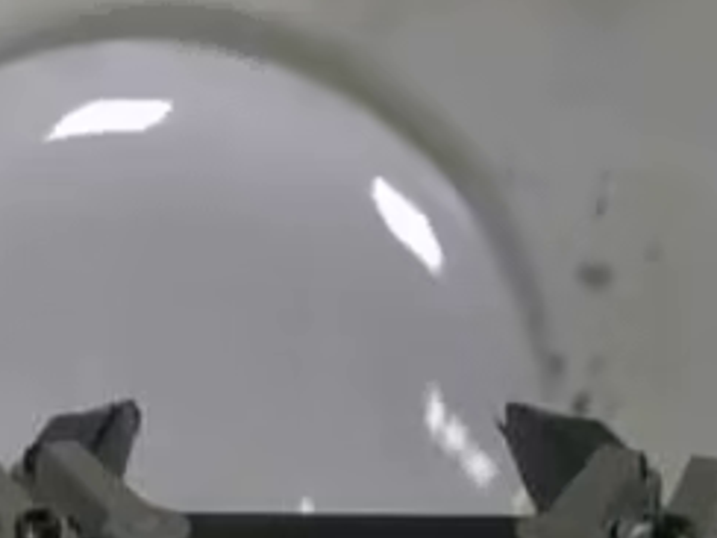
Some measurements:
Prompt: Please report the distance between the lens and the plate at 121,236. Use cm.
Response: I'd estimate 38.4 cm.

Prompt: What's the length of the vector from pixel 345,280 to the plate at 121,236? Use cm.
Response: That's roughly 9.3 cm.

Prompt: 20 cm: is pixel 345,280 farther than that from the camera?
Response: Yes

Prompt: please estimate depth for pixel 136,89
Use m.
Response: Around 0.368 m.

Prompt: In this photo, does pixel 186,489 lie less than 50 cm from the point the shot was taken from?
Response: Yes

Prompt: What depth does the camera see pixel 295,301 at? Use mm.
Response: Looks like 400 mm.

